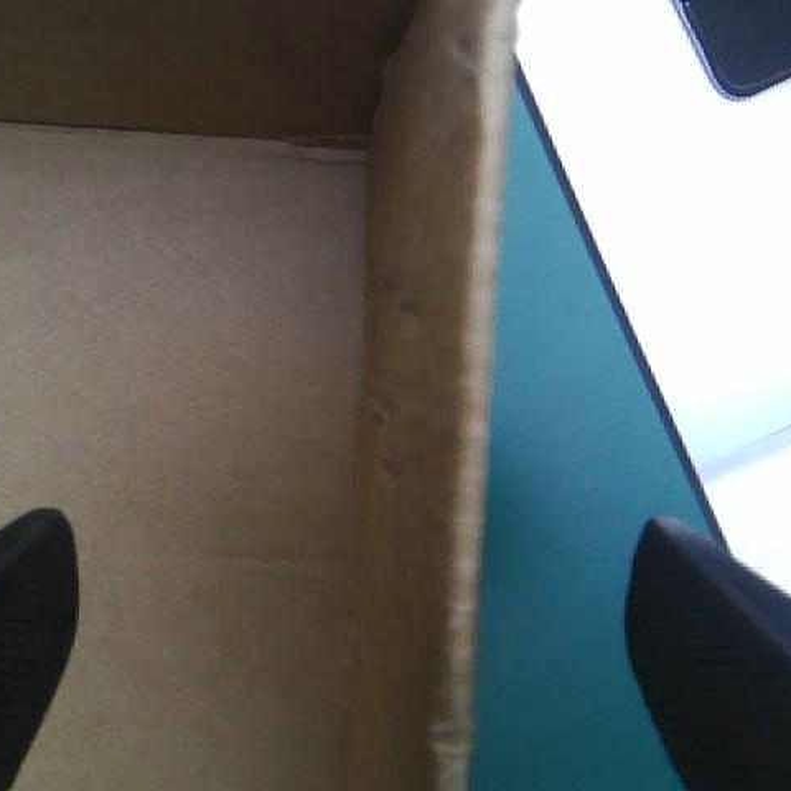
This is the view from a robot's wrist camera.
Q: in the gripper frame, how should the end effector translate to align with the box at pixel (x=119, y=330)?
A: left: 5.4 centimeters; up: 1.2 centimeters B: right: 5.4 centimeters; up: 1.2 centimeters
A
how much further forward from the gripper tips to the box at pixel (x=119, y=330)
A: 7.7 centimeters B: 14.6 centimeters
A
